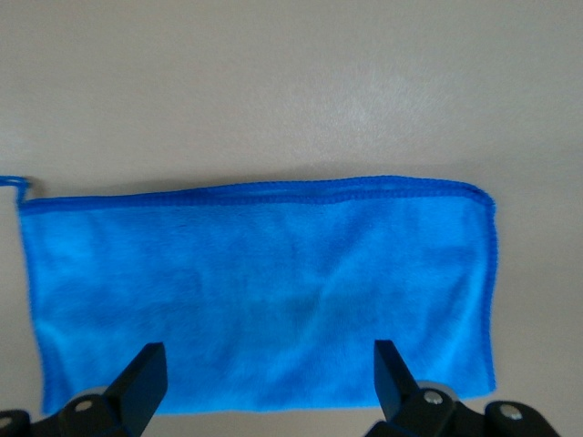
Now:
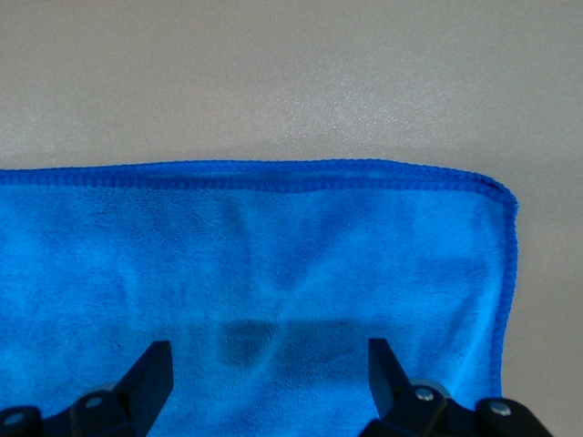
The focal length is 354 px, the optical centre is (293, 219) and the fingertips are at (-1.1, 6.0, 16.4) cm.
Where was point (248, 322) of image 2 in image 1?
[296, 302]
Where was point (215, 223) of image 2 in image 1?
[269, 229]
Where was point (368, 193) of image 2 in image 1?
[383, 201]
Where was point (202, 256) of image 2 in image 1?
[260, 254]
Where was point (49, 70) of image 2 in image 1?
[139, 119]
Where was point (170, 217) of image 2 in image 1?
[235, 226]
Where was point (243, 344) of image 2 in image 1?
[293, 319]
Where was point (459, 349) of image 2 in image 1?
[457, 315]
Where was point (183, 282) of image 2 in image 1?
[245, 274]
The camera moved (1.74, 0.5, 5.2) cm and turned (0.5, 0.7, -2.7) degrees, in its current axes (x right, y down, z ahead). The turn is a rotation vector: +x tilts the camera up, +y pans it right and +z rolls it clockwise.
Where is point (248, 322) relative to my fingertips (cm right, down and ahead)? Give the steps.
Same point in image 1: (296, 302)
Lens distortion: small
With the camera's turn undone = (296, 302) rotated by (-0.5, -0.7, 2.7) degrees = (288, 305)
Parallax in x = 288 - 248 = 40 px
Pixels from centre = 288 - 293 = -5 px
Depth = (focal length * move right - pixels from centre * move ahead) / parallax = (354 * 1.74 - (-5) * 5.2) / 40 = (615.96 - (-26)) / 40 = 641.96 / 40 = 16.0 cm
Right of the camera = (x - centre x) * depth / focal length = (248 - 293) * 16.0 / 354 = -2.0 cm
Down from the camera = (y - centre y) * depth / focal length = (322 - 219) * 16.0 / 354 = 4.7 cm
From the fingertips = (right, down, depth) - fingertips = (-2.0, 4.7, 16.0) - (-1.1, 6.0, 16.4) = (-0.9, -1.3, -0.4) cm
Between the fingers? maybe
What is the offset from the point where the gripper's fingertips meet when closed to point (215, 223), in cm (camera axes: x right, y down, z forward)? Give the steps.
Same point in image 1: (269, 229)
Lens distortion: small
With the camera's turn undone = (269, 229) rotated by (-0.5, -0.7, 2.7) degrees = (264, 231)
Parallax in x = 264 - 215 = 49 px
Pixels from centre = 264 - 293 = -29 px
Depth = (focal length * move right - pixels from centre * move ahead) / parallax = (354 * 1.74 - (-29) * 5.2) / 49 = (615.96 - (-150.8)) / 49 = 766.76 / 49 = 15.6 cm
Right of the camera = (x - centre x) * depth / focal length = (215 - 293) * 15.6 / 354 = -3.4 cm
Down from the camera = (y - centre y) * depth / focal length = (223 - 219) * 15.6 / 354 = 0.2 cm
From the fingertips = (right, down, depth) - fingertips = (-3.4, 0.2, 15.6) - (-1.1, 6.0, 16.4) = (-2.3, -5.8, -0.8) cm
Between the fingers? no
